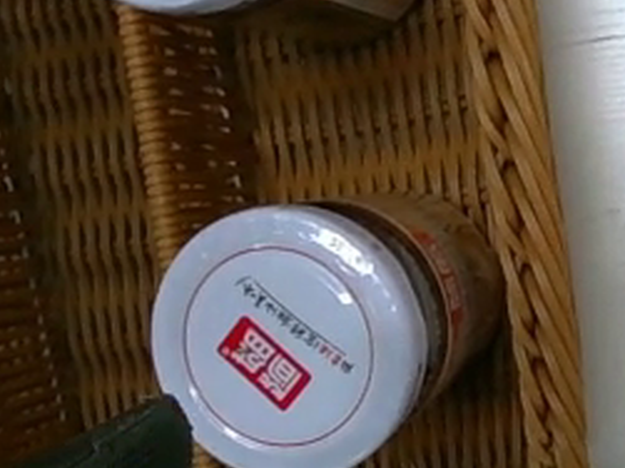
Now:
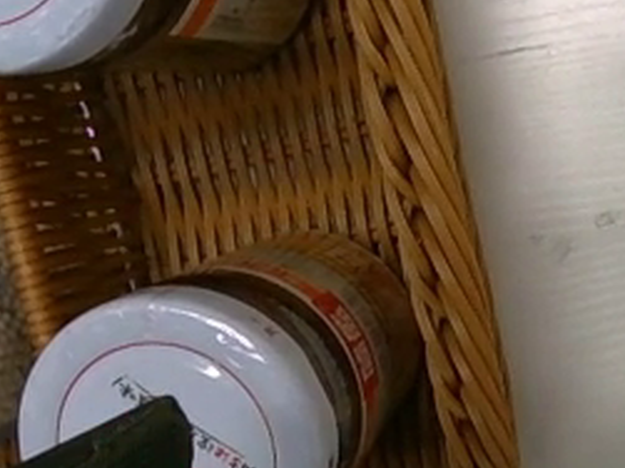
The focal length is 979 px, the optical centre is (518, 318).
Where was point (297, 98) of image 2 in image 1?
[405, 73]
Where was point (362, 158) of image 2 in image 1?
[460, 128]
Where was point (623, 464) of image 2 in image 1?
out of view
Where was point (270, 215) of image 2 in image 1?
[372, 177]
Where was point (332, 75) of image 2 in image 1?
[438, 53]
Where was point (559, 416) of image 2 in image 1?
[624, 381]
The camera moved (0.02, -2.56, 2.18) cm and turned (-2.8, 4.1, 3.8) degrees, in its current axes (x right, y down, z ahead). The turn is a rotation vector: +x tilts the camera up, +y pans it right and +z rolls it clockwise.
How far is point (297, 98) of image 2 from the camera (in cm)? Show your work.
In image 1: (405, 73)
Lens distortion: small
Without the rotation = (405, 73) rotated by (2.8, -4.1, -3.8) degrees = (313, 29)
Shift in y = 29 - 98 = -69 px
Pixels from centre = 29 - 318 = -289 px
Depth = (focal length × move down - pixels from centre × move ahead) / shift = (979 × (-2.56) - (-289) × 2.18) / (-69) = (-2506.24 - (-630.02)) / (-69) = -1876.22 / (-69) = 27.2 cm
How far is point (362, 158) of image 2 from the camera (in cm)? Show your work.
In image 1: (460, 128)
Lens distortion: small
Without the rotation = (460, 128) rotated by (2.8, -4.1, -3.8) degrees = (374, 83)
Shift in y = 83 - 158 = -75 px
Pixels from centre = 83 - 318 = -235 px
Depth = (focal length × move down - pixels from centre × move ahead) / shift = (979 × (-2.56) - (-235) × 2.18) / (-75) = (-2506.24 - (-512.3)) / (-75) = -1993.94 / (-75) = 26.6 cm
